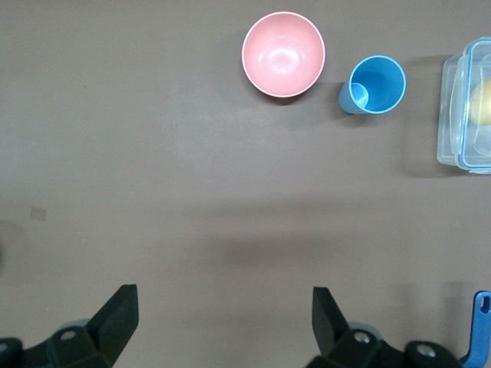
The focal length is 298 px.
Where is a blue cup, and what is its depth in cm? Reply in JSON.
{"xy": [375, 85], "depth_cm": 50.2}
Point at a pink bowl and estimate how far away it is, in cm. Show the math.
Position in the image: (283, 53)
Endpoints: (241, 54), (325, 54)
Apparent span = 325 - 241 = 84 px
Actual span ≈ 13.8 cm
Depth = focal length × actual span / apparent span = 298 × 13.8 / 84 = 49.0 cm
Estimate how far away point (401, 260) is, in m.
0.57
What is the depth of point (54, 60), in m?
0.54
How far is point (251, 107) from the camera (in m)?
0.54
